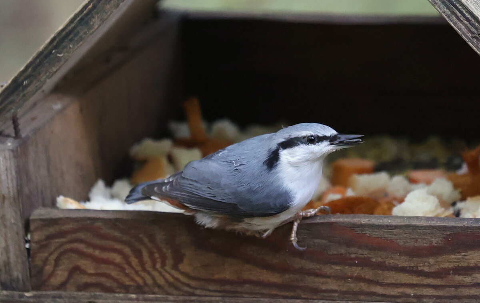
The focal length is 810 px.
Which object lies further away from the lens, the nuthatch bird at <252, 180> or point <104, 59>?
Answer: point <104, 59>
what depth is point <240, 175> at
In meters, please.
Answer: approx. 0.435 m
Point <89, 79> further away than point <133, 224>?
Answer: yes
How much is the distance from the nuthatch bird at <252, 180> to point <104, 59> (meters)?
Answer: approx. 0.222 m
